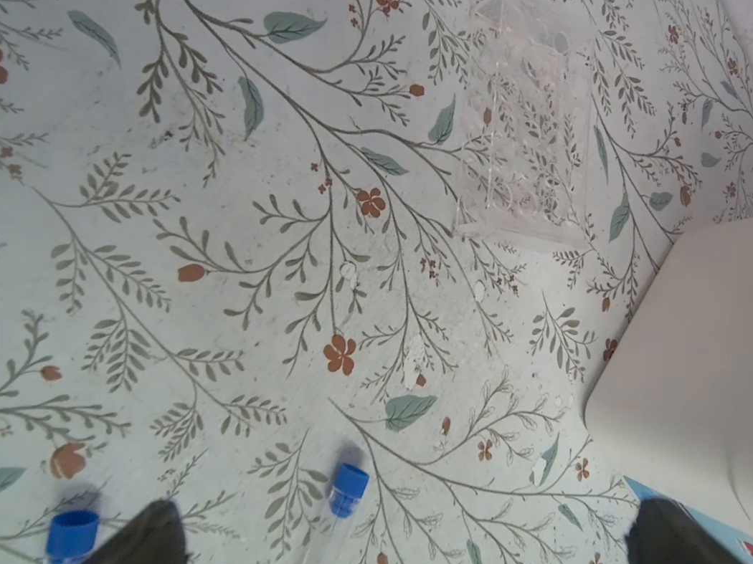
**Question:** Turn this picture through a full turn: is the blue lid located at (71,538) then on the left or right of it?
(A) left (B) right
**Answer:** (A)

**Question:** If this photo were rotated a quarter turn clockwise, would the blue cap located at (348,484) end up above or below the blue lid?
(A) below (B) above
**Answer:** (A)

